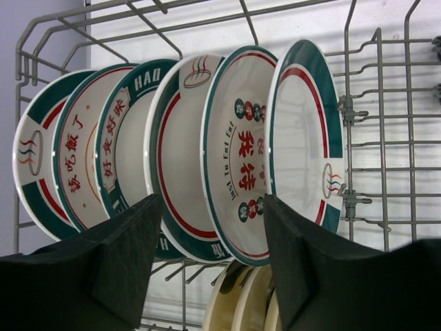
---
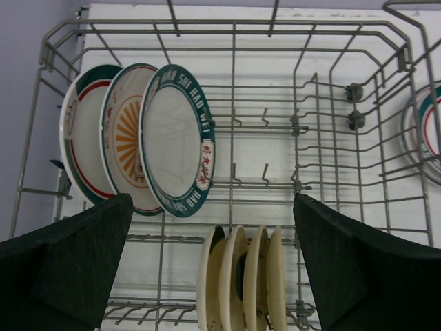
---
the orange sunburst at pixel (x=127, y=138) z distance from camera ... 33.0 cm.
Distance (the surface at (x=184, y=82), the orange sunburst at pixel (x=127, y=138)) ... 11.1 cm.
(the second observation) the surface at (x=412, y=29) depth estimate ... 51.1 cm.
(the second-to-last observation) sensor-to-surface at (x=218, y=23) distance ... 39.5 cm.
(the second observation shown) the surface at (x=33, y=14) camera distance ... 45.4 cm.
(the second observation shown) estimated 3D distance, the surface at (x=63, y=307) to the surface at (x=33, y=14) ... 55.0 cm.
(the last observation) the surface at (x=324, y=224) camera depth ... 10.3 cm.
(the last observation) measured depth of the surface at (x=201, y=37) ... 51.8 cm.
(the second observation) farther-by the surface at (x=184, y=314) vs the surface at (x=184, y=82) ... 6.7 cm.
